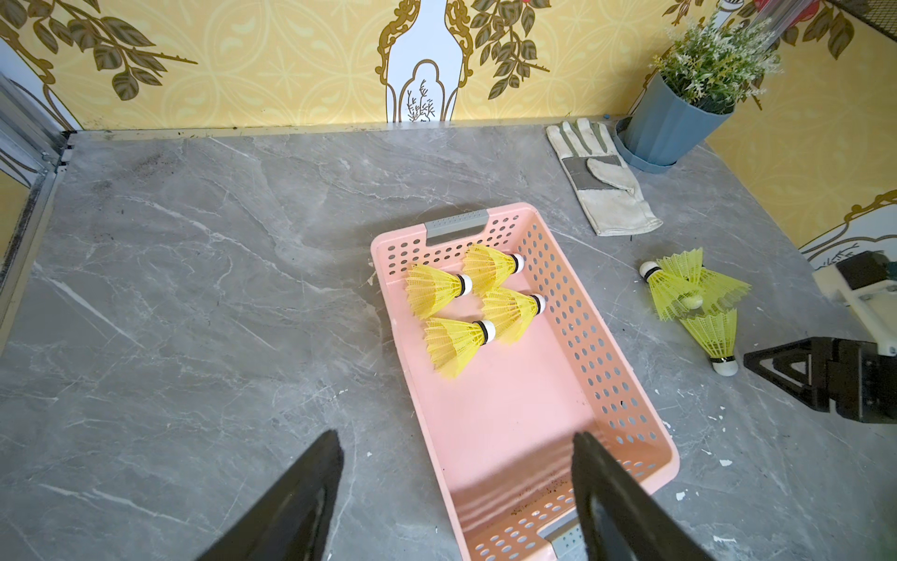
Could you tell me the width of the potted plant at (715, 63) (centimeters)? Best guess: 14.2 cm.
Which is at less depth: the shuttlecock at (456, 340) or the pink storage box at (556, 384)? The shuttlecock.
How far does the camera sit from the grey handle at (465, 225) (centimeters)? Close to 36.9 cm.
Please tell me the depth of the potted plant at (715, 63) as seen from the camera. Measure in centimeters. Roughly 46.9 cm from the viewpoint.
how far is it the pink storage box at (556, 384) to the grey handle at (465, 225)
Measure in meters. Best guess: 0.209 m.
